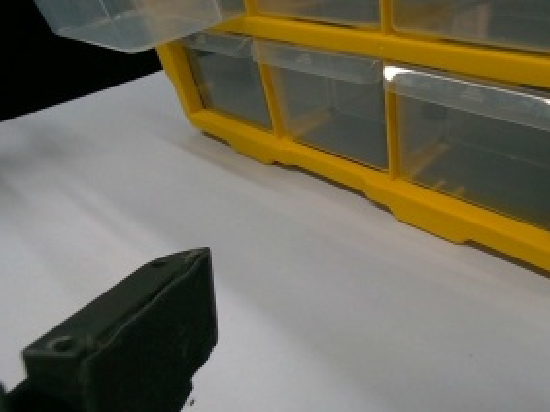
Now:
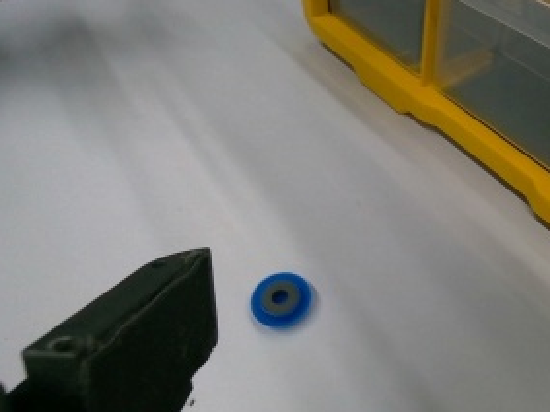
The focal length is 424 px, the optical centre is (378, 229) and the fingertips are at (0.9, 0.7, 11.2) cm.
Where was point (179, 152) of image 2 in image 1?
[81, 223]
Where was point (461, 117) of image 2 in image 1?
[309, 151]
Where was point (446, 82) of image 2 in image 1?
[295, 133]
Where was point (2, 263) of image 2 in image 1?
out of view
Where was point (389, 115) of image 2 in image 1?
[261, 168]
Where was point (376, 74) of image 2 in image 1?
[244, 141]
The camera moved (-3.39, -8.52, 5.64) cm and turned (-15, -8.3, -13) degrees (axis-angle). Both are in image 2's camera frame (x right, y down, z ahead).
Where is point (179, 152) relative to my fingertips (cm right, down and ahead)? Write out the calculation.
Match in image 1: (81, 223)
Lens distortion: small
Corrected for the turn = (81, 223) rotated by (15, 8.3, 13) degrees = (172, 56)
Parallax in y = 56 - 152 = -96 px
Pixels from centre = 56 - 229 = -173 px
Depth = (focal length * move down - pixels from centre * move ahead) / parallax = (424 * (-8.52) - (-173) * 5.64) / (-96) = (-3612.48 - (-975.72)) / (-96) = -2636.76 / (-96) = 27.5 cm
Right of the camera = (x - centre x) * depth / focal length = (179 - 378) * 27.5 / 424 = -12.9 cm
Down from the camera = (y - centre y) * depth / focal length = (152 - 229) * 27.5 / 424 = -5.0 cm
From the fingertips = (right, down, depth) - fingertips = (-12.9, -5.0, 27.5) - (0.9, 0.7, 11.2) = (-13.8, -5.7, 16.3) cm
If I closed now, would that point be between the fingertips? no
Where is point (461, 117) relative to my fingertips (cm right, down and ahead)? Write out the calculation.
Match in image 1: (309, 151)
Lens distortion: small
Corrected for the turn = (309, 151) rotated by (15, 8.3, 13) degrees = (402, 22)
Parallax in y = 22 - 117 = -95 px
Pixels from centre = 22 - 229 = -207 px
Depth = (focal length * move down - pixels from centre * move ahead) / parallax = (424 * (-8.52) - (-207) * 5.64) / (-95) = (-3612.48 - (-1167.48)) / (-95) = -2445 / (-95) = 25.7 cm
Right of the camera = (x - centre x) * depth / focal length = (461 - 378) * 25.7 / 424 = 5.0 cm
Down from the camera = (y - centre y) * depth / focal length = (117 - 229) * 25.7 / 424 = -6.8 cm
From the fingertips = (right, down, depth) - fingertips = (5.0, -6.8, 25.7) - (0.9, 0.7, 11.2) = (4.1, -7.5, 14.5) cm
If I closed now, would that point be between the fingertips? no
